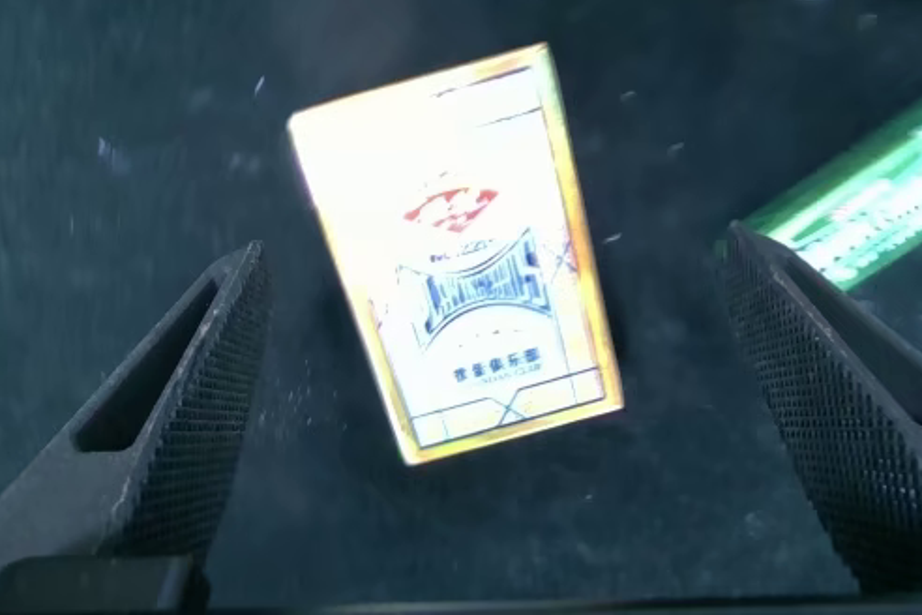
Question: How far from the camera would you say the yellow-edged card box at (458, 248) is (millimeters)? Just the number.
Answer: 149

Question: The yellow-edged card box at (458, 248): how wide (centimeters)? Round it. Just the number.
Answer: 6

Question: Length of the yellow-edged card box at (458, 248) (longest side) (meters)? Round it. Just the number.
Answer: 0.10

